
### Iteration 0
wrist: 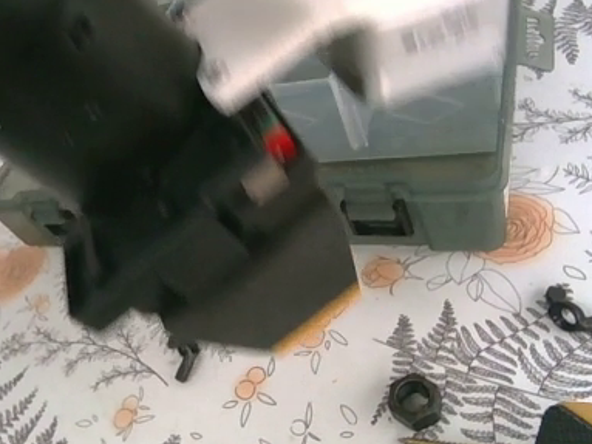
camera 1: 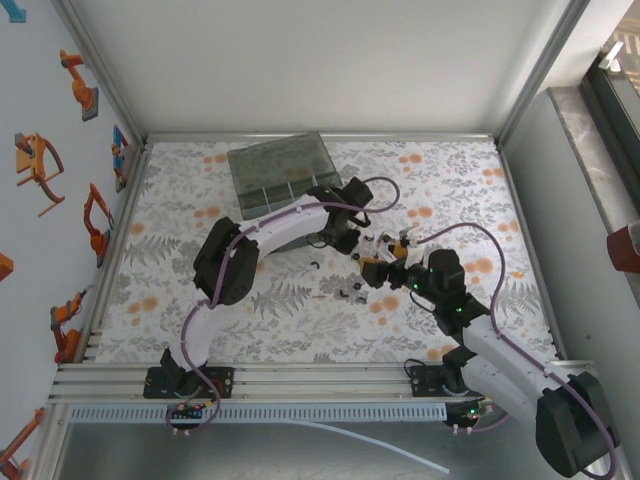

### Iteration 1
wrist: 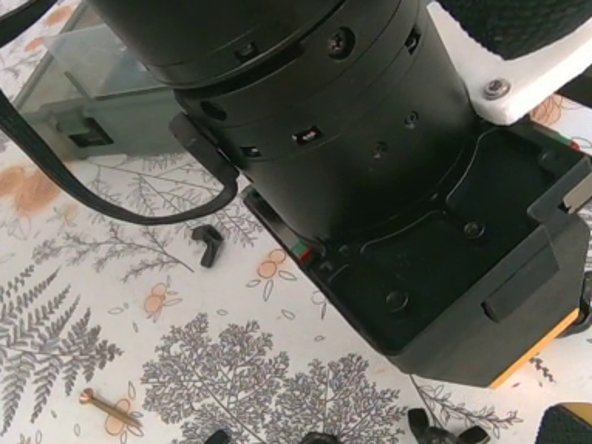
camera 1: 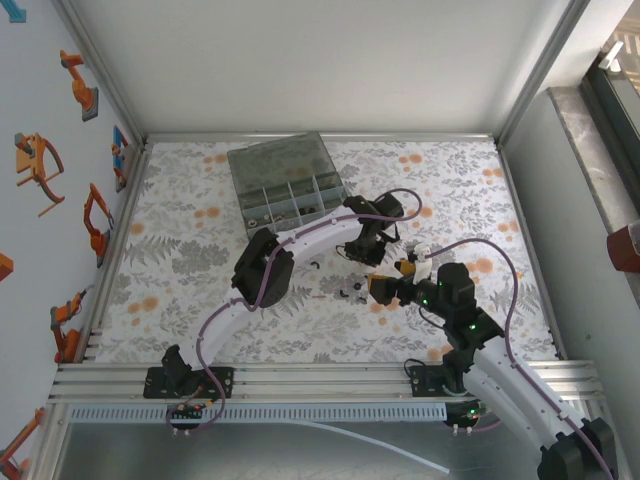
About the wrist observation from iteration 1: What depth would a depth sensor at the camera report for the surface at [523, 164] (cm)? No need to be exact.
14

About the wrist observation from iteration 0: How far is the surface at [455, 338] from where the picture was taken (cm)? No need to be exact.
25

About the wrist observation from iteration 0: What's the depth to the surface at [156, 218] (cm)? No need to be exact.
14

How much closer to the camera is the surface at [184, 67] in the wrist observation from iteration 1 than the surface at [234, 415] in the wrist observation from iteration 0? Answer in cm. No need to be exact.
15

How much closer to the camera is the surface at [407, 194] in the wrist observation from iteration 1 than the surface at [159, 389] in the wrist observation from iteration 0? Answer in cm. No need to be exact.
14

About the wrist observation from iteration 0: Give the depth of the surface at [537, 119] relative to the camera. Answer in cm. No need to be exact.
32

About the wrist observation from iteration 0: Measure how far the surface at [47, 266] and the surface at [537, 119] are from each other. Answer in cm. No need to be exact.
29

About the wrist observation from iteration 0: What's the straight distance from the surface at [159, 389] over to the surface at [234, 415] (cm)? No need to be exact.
4

